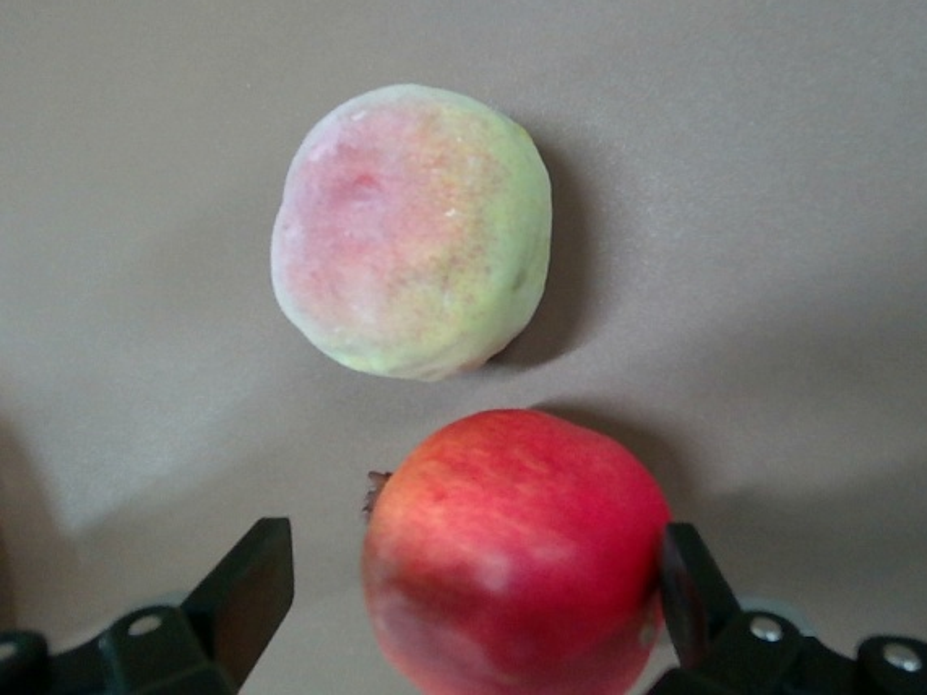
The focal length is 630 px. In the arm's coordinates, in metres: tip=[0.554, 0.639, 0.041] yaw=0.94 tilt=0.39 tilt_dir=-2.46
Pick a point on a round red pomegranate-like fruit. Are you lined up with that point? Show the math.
Round red pomegranate-like fruit: pixel (517, 525)
Where the gripper would land: (482, 536)
Error right in the image: about 0.021 m
Error up in the image: about 0.014 m
Image right, in the arm's axes = (cos(yaw), sin(yaw)) = (cos(0.94), sin(0.94)) = (0.590, 0.808)
Image up, in the arm's axes = (-sin(yaw), cos(yaw)) = (-0.808, 0.590)
Move = error right * image right + error up * image up = 0.021 * (0.590, 0.808) + 0.014 * (-0.808, 0.590) = (0.001, 0.025) m
Target = tip + move = (0.554, 0.639) + (0.001, 0.025) = (0.555, 0.664) m
Distance to move = sqrt(0.001^2 + 0.025^2) = 0.025 m
Lined up (within 0.02 m)? 0.025 >= 0.02, so no
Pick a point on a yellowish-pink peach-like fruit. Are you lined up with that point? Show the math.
Yellowish-pink peach-like fruit: pixel (409, 244)
Where the gripper would land: (482, 536)
Error right in the image: about -0.004 m
Error up in the image: about 0.074 m
Image right, in the arm's axes = (cos(yaw), sin(yaw)) = (cos(0.94), sin(0.94)) = (0.590, 0.808)
Image up, in the arm's axes = (-sin(yaw), cos(yaw)) = (-0.808, 0.590)
Move = error right * image right + error up * image up = -0.004 * (0.590, 0.808) + 0.074 * (-0.808, 0.590) = (-0.062, 0.040) m
Target = tip + move = (0.554, 0.639) + (-0.062, 0.040) = (0.492, 0.679) m
Distance to move = sqrt((-0.062)^2 + 0.040^2) = 0.074 m
Lined up (within 0.02 m)? 0.074 >= 0.02, so no
